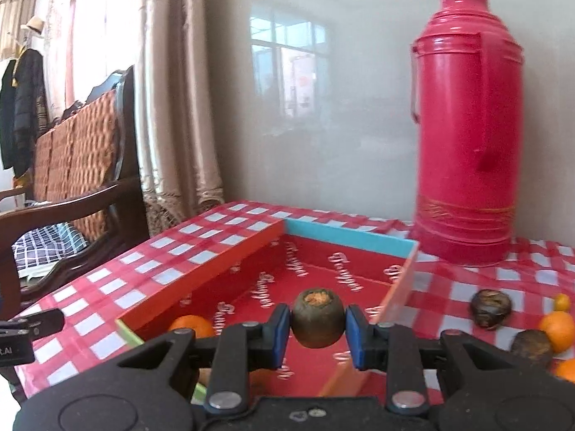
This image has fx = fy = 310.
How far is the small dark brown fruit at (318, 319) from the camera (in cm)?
12.7
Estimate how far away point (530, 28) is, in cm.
31.4
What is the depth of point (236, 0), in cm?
54.4
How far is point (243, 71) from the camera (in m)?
0.606
